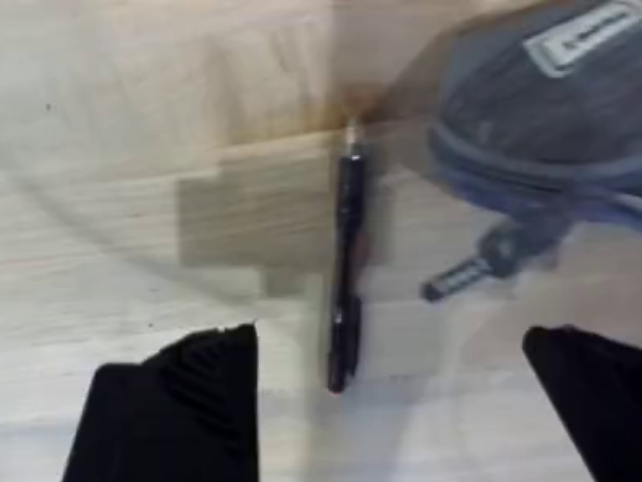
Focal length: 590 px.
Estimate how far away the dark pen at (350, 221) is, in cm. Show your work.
Actual span ≈ 14.0 cm
Edges: (342, 391), (356, 121)
Span in the image = √((356 − 342)² + (391 − 121)²) = 270 px
Distance from the camera = focal length × actual span ÷ span in the image = 590 × 14.0 ÷ 270 = 30.6 cm
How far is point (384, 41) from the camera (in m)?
0.25
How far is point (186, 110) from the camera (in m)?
0.26
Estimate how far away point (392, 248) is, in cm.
29.0
